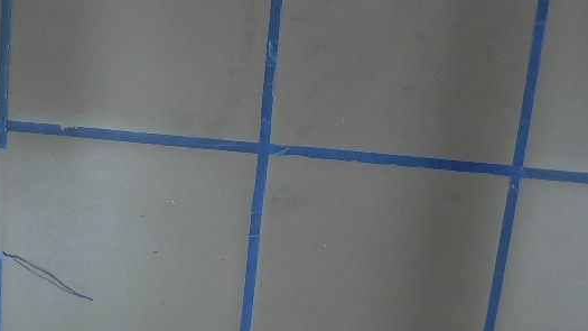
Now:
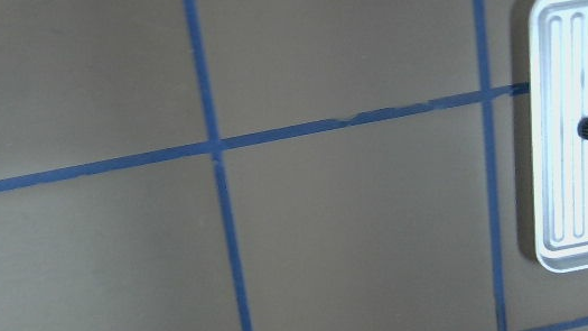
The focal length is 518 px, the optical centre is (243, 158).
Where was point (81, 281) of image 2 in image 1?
[356, 257]
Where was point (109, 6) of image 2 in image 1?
[469, 26]
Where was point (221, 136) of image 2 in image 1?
[524, 164]
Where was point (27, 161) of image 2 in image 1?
[351, 138]
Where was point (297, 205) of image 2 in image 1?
[568, 244]
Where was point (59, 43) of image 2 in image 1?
[417, 46]
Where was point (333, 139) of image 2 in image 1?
out of view
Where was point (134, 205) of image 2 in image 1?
[428, 203]
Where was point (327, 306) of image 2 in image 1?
out of view
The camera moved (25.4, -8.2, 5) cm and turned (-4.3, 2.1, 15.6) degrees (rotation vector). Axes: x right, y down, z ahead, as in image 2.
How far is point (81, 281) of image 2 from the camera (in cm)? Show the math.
In image 1: (356, 257)
Lens distortion: small
Corrected for the turn = (356, 257) rotated by (4.3, -2.1, -15.6) degrees = (352, 186)
Parallax in x = 352 − 81 = 271 px
Pixels from centre = 352 − 243 = 109 px
Depth = (focal length × move right − pixels from centre × move ahead) / parallax = (518 × 25.4 − 109 × 5) / 271 = (13157.2 − 545) / 271 = 12612.2 / 271 = 46.5 cm
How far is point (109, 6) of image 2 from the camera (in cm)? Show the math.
In image 1: (469, 26)
Lens distortion: small
Corrected for the turn = (469, 26) rotated by (4.3, -2.1, -15.6) degrees = (403, -68)
Parallax in x = 403 − 109 = 294 px
Pixels from centre = 403 − 243 = 160 px
Depth = (focal length × move right − pixels from centre × move ahead) / parallax = (518 × 25.4 − 160 × 5) / 294 = (13157.2 − 800) / 294 = 12357.2 / 294 = 42.0 cm
